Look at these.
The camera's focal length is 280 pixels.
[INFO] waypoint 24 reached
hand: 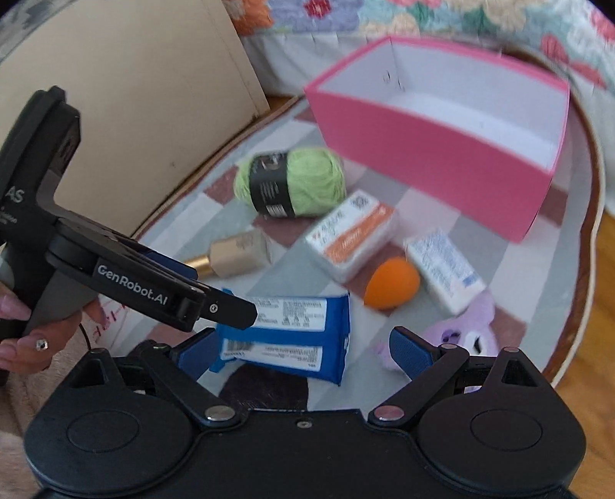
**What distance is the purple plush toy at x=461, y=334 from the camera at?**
That's 18.6 cm.

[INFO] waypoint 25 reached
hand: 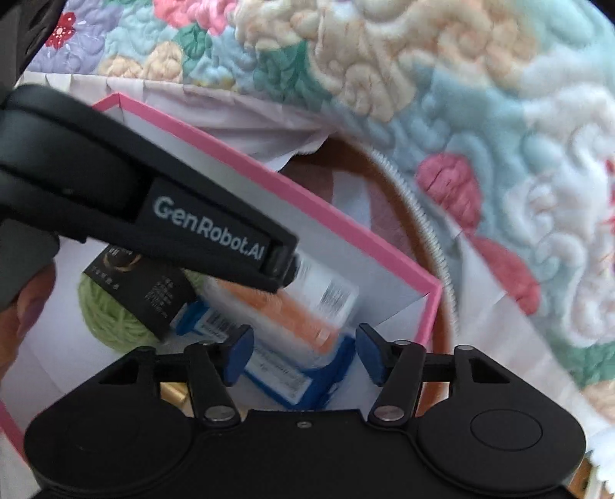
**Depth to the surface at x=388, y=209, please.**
Depth: 18.2 cm.

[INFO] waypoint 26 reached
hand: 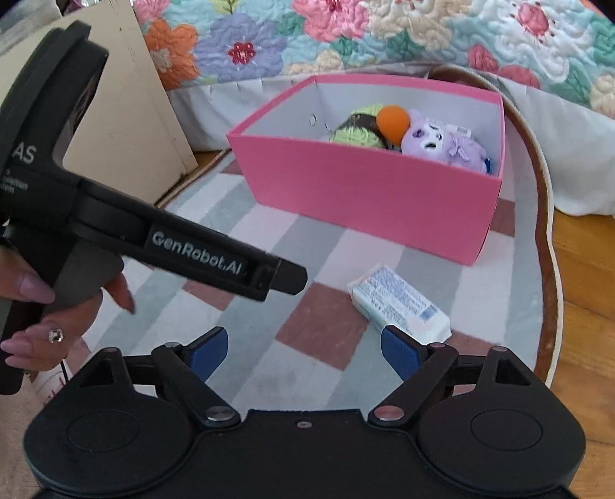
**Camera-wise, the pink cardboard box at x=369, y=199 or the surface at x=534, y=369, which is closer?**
The surface at x=534, y=369 is the nearer one.

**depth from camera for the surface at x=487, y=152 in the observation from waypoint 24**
Its depth is about 18.3 cm.

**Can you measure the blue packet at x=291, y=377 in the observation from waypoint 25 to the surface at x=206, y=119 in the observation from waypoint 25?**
Best guess: 23.4 cm.

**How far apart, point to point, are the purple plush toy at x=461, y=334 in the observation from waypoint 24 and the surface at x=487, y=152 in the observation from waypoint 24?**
Best guess: 14.6 cm.

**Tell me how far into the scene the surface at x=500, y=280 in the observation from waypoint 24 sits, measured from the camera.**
The camera is 22.7 cm from the surface at x=500, y=280 in the observation from waypoint 24.

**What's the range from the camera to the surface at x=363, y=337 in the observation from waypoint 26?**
Around 23.0 cm.

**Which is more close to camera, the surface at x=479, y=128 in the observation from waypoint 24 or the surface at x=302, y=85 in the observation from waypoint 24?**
The surface at x=479, y=128 in the observation from waypoint 24, by the look of it.

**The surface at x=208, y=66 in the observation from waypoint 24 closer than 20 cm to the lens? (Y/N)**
N

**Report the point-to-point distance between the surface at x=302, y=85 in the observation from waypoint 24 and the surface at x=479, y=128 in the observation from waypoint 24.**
33.1 cm

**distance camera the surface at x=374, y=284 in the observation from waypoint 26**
I'd say 23.4 cm.

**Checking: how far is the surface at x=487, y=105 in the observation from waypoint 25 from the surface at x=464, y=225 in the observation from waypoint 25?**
It's about 6.9 cm.

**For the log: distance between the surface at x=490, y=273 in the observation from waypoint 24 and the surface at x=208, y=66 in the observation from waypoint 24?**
Straight line: 49.5 cm.

